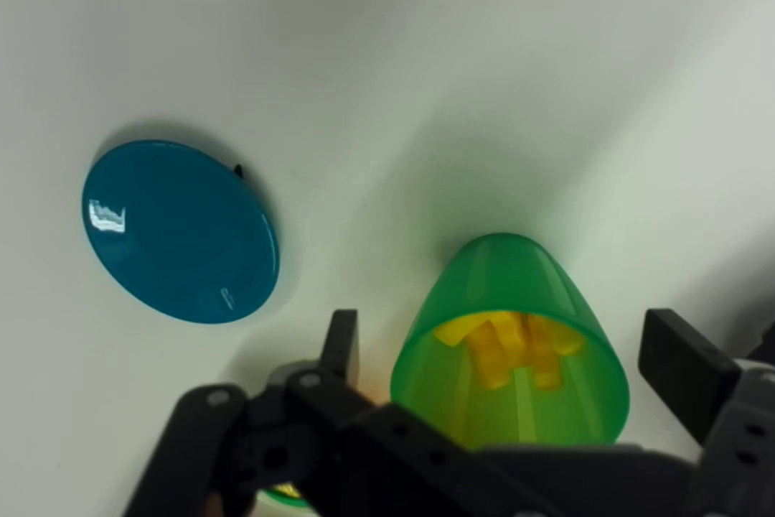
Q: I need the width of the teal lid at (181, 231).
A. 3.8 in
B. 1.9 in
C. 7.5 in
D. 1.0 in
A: A
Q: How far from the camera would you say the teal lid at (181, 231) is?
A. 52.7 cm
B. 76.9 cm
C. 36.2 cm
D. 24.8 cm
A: D
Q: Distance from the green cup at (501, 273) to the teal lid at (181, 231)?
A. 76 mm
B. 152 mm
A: B
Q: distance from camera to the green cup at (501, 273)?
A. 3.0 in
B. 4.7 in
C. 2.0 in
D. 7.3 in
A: D
